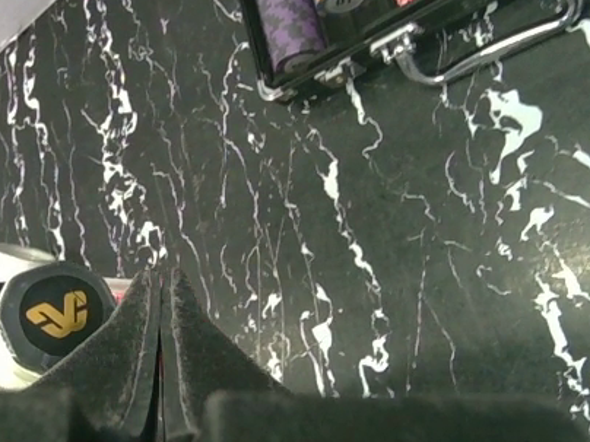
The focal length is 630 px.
From where the picture was taken, the spot at pixel (x=527, y=110) is about 40.2 cm away.
The z-distance from the camera to the spot at pixel (x=463, y=38) is 42.6 cm.
The picture puts the spot at pixel (x=178, y=191) at a depth of 54.9 cm.
The depth of the spot at pixel (x=503, y=363) is 39.5 cm.
In the real scene, the spot at pixel (x=527, y=110) and the spot at pixel (x=503, y=363) are separated by 14.9 cm, point to point.
Going straight from the spot at pixel (x=517, y=53) to the spot at pixel (x=178, y=191) covers 28.3 cm.
